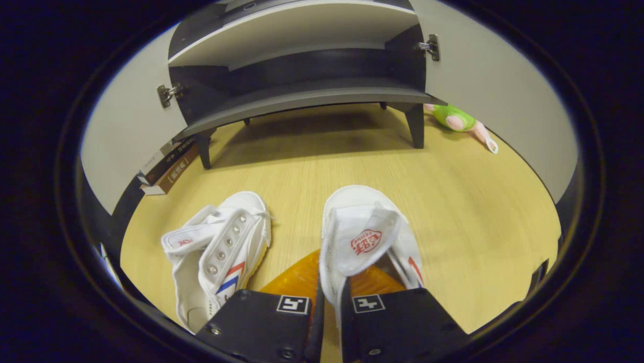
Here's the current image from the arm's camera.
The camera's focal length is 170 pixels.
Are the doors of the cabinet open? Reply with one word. Yes
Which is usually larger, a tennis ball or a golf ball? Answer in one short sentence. A tennis ball is larger than a golf ball.
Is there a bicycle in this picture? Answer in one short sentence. No, there is no bicycle in view.
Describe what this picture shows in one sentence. A fisheye view shows a gripper with orange fingers at a pair of white shoes on a light wood-look surface, in front of an open dark cabinet on legs, with a pink and green soft toy and some book-like objects nearby.
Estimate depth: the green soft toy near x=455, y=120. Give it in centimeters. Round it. 27
